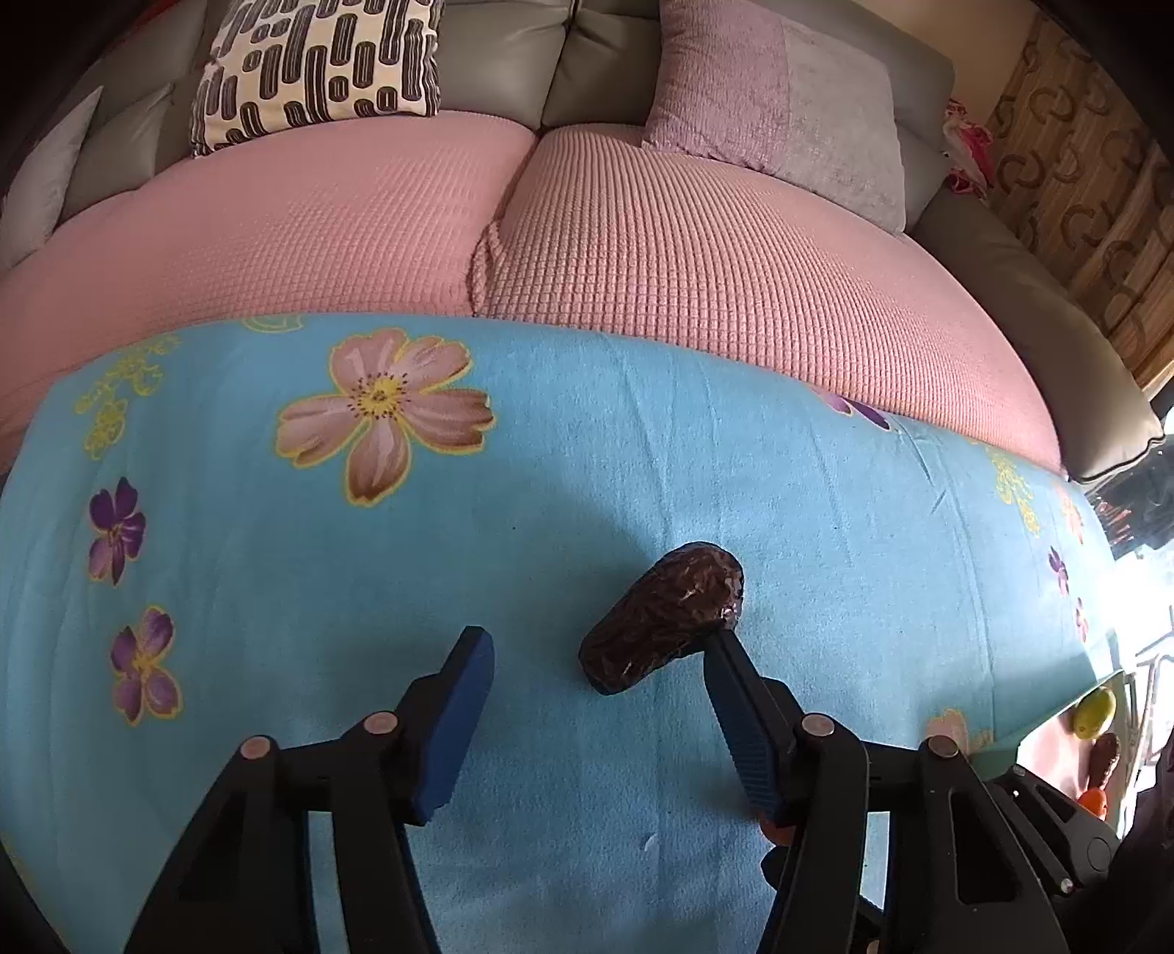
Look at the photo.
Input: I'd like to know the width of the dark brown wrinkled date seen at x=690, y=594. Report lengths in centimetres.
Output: 2.5 centimeters
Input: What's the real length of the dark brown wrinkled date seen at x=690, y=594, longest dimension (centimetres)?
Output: 5.4 centimeters
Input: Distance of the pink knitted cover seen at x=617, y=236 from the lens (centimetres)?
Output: 26.8 centimeters
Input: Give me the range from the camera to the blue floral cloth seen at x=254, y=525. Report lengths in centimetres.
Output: 12.6 centimeters
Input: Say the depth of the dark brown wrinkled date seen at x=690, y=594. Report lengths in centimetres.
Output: 12.0 centimeters
